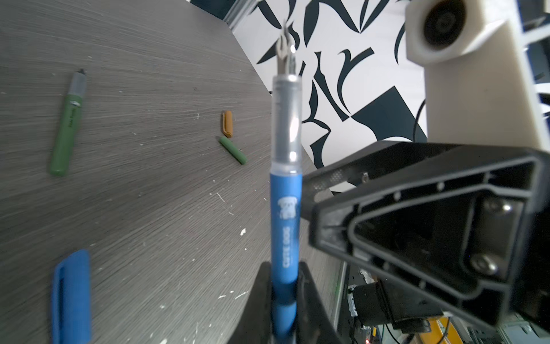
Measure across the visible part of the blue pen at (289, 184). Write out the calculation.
Physical span ~ 1.1 cm
Opposite edges: (270, 184), (301, 184)
Span in the image = 301 - 270 = 31 px
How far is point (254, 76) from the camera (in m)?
0.601
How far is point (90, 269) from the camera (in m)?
0.150
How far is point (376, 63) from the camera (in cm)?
54.6
